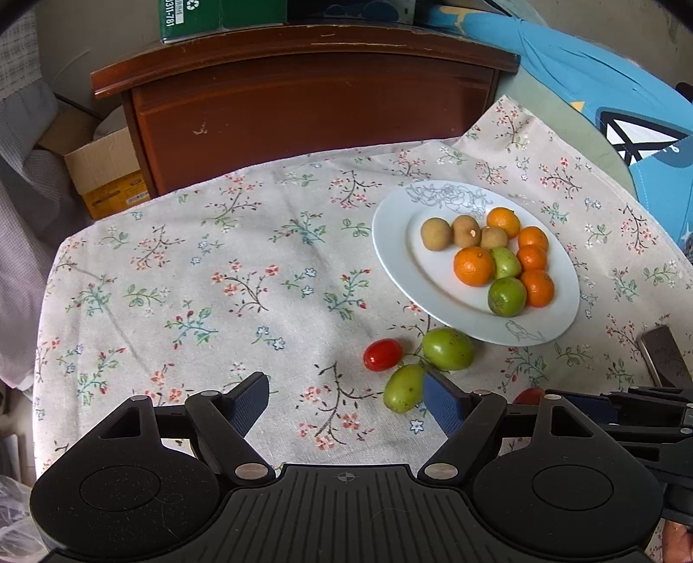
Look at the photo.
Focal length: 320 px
Give the depth of the red cherry tomato relative to the camera. Give it in cm. Reply in plain English. Around 19.6 cm.
Give the depth of the white plate relative to the camera. Give it in cm. Reply in plain English. Around 27.2 cm.
Give the depth of the dark wooden cabinet relative to the camera. Give it in cm. Reply in plain English. Around 28.5 cm.
Give the depth of the cardboard box relative to the camera. Give it in cm. Reply in plain English. Around 33.4 cm.
Can I get the width of the red cherry tomato (cm)? Reply in plain English. Approximately 2.7 cm.
Tell me how far it is between the dark wooden cabinet at (302,100) and the red cherry tomato at (382,354). Give it in cm. Reply in plain English. I'd say 26.3 cm.
